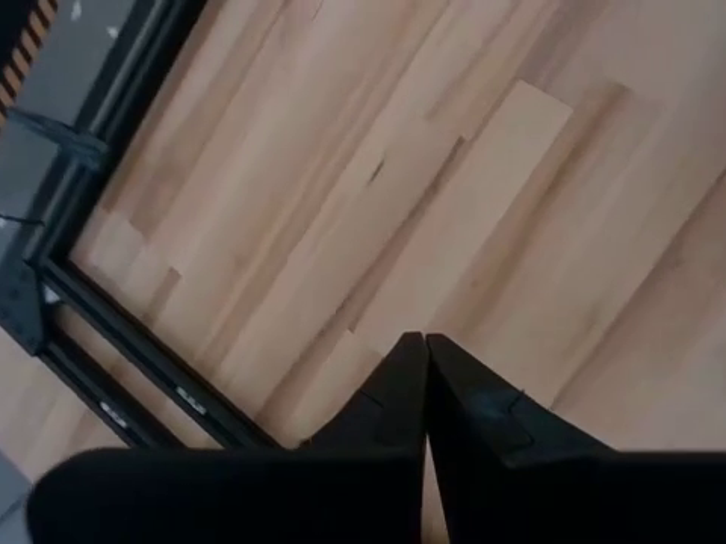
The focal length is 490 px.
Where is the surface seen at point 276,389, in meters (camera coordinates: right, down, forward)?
(-0.065, 0.089, 0.372)

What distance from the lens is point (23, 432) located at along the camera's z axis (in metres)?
0.45

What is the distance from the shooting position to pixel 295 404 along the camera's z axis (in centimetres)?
36.6

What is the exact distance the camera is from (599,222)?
0.985ft

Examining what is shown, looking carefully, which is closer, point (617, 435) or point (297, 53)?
point (617, 435)

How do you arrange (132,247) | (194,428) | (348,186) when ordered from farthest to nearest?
1. (132,247)
2. (194,428)
3. (348,186)

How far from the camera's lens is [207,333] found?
39.3 cm

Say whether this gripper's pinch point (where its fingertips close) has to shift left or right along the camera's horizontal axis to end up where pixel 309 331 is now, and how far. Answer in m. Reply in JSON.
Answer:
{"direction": "left", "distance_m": 0.055}

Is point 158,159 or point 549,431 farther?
point 158,159

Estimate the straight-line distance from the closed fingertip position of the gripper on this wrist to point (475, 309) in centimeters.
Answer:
22.4

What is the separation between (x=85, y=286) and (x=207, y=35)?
0.756 ft

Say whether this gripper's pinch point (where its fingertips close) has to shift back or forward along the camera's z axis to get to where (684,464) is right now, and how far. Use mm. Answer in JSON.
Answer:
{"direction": "back", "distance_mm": 74}

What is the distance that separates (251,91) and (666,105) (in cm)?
29.1

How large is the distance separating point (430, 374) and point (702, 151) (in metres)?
0.29

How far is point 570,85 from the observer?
1.011 feet

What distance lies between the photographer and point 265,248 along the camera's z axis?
0.38 meters

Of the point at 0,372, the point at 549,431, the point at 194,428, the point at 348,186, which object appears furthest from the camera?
the point at 0,372

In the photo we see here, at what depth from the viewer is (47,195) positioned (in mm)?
427

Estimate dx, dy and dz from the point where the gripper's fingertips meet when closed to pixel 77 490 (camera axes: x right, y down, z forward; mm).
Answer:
(-36, -4, -73)

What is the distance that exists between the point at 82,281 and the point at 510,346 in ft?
1.16

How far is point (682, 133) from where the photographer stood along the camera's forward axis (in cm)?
28.6

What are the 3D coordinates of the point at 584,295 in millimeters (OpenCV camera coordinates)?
(140, 15, 302)

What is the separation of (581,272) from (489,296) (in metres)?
0.06

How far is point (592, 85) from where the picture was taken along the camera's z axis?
30.4cm

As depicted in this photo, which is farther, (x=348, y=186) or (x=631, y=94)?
(x=348, y=186)

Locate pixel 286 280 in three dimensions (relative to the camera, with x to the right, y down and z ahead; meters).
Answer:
(-0.057, 0.006, 0.372)

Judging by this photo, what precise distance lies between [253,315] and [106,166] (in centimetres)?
18.1
